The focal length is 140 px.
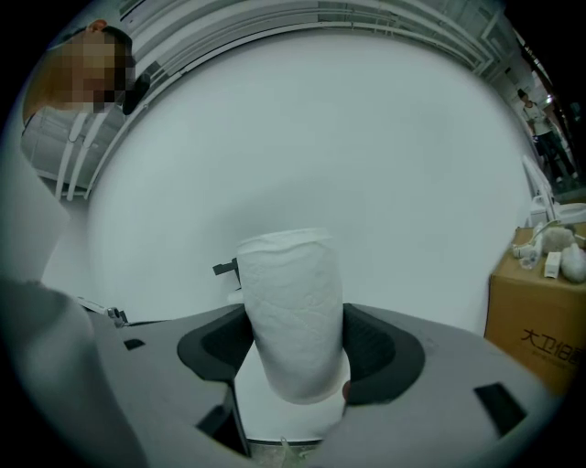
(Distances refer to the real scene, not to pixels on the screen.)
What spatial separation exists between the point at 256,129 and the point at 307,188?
284mm

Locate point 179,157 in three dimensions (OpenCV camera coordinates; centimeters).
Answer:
(-48.2, -31.5, 42.6)

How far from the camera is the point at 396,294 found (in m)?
0.32

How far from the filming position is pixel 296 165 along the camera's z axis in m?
0.36

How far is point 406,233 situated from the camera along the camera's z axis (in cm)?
32.7

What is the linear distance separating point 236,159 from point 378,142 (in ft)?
1.47

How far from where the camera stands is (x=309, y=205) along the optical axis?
35.3 cm

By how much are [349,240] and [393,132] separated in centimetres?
40.8

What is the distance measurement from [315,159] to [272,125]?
0.659 feet

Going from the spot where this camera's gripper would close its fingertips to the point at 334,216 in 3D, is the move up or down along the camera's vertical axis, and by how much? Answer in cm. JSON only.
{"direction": "up", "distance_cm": 9.9}

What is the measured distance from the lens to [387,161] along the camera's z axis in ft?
1.12

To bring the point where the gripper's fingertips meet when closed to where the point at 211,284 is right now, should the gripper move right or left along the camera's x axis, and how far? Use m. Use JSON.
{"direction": "left", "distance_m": 0.251}

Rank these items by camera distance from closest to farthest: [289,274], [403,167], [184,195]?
[289,274], [403,167], [184,195]

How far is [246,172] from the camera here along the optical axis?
37.6 centimetres

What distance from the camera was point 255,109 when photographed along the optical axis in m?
0.40

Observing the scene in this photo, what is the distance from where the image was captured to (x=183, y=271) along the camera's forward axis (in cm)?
38.8

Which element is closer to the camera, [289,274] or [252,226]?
[289,274]

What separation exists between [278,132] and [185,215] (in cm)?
41.2

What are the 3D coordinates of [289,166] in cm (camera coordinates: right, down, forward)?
(-1.7, -18.8, 36.4)

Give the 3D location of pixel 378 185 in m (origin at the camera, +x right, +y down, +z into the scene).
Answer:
(0.230, -0.136, 0.340)

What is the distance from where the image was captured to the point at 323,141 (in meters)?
0.36

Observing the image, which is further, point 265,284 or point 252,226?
point 252,226

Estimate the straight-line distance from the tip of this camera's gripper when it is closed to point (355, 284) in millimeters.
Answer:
294

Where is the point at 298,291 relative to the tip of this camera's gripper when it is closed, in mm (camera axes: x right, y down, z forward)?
(8, -21, -33)

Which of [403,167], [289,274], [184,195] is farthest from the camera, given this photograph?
[184,195]

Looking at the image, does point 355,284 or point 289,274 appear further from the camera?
point 355,284

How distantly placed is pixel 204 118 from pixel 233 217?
1.664 ft
